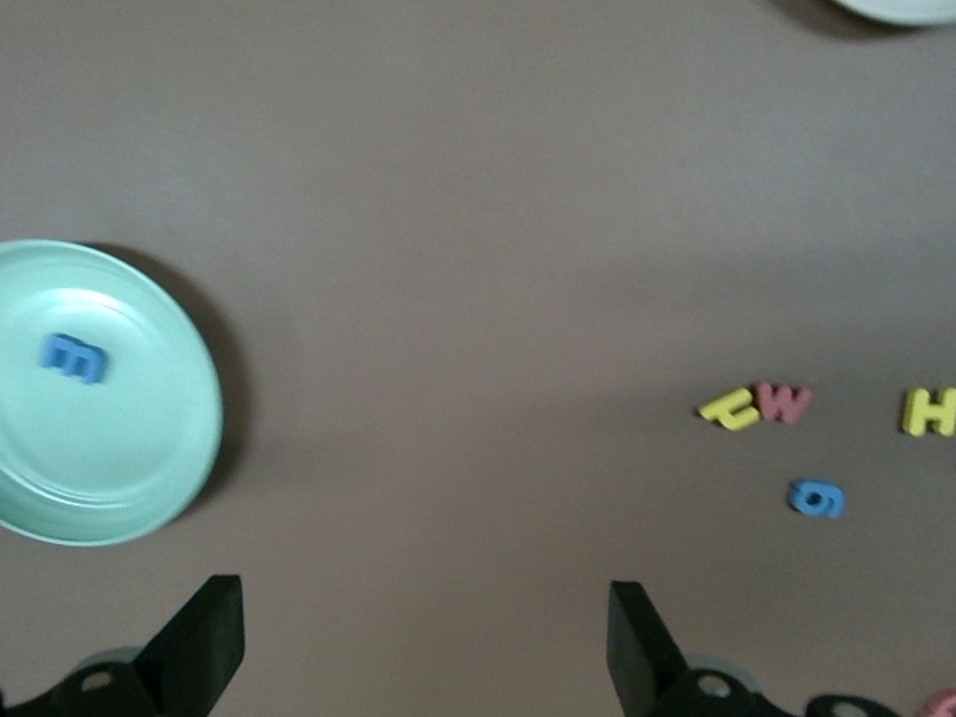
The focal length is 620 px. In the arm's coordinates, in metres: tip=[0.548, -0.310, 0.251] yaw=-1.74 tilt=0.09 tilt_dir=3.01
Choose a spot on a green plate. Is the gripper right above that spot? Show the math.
Green plate: at (85, 402)
Going straight down, the gripper lands at: (449, 400)
Error right in the picture ≈ -0.243 m
Error up in the picture ≈ 0.003 m
Picture right, in the arm's axes = (cos(yaw), sin(yaw)) = (cos(-1.74), sin(-1.74)) = (-0.168, -0.986)
Picture up, in the arm's axes = (-sin(yaw), cos(yaw)) = (0.986, -0.168)
Move = error right × picture right + error up × picture up = -0.243 × (-0.168, -0.986) + 0.003 × (0.986, -0.168) = (0.044, 0.239) m
New position = tip + move = (0.548, -0.310) + (0.044, 0.239) = (0.592, -0.071) m
Length of the move = √(0.044² + 0.239²) = 0.243 m
Lined up (within 0.02 m)? 0.243 ≥ 0.02, so no
